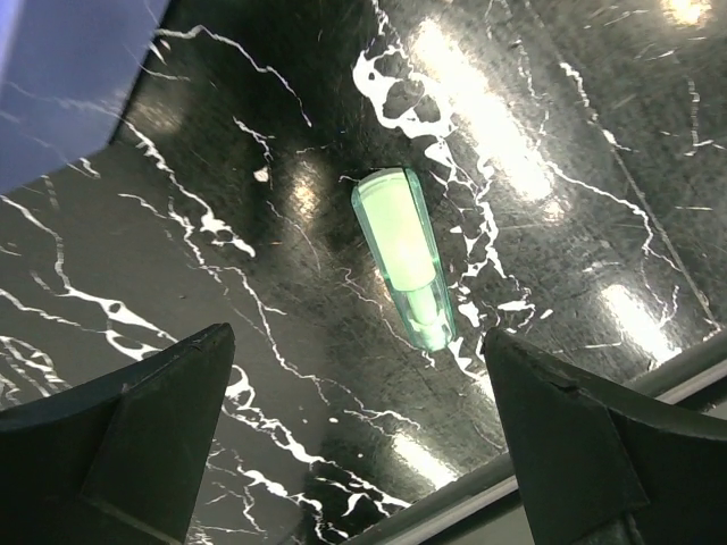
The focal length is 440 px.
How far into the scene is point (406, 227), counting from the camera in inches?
~7 inches

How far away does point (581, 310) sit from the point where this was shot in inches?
~8 inches

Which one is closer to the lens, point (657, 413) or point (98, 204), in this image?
point (657, 413)

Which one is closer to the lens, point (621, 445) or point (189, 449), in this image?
point (621, 445)

